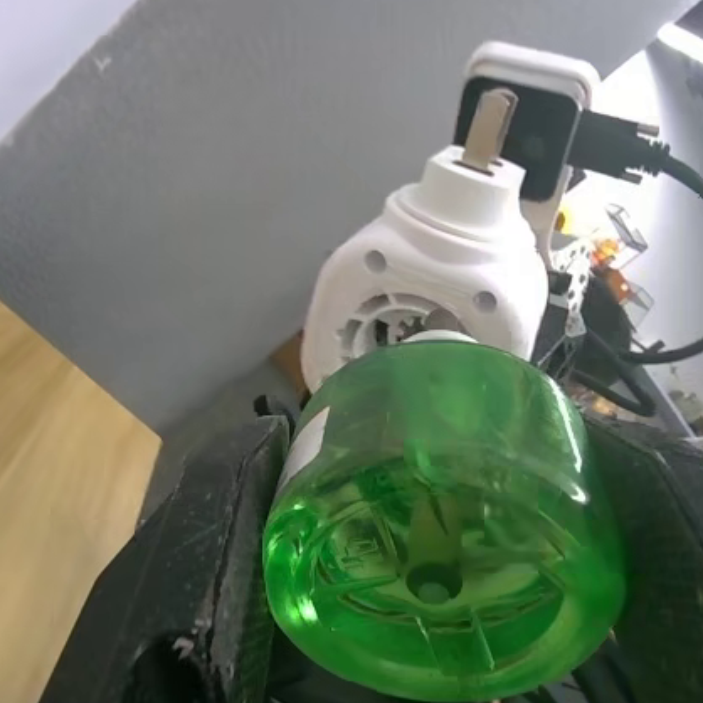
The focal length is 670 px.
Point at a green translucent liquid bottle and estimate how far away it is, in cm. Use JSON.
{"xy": [446, 562], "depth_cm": 7.9}
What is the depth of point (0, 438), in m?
0.43
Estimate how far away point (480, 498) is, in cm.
7.4
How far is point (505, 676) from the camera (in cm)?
8.5
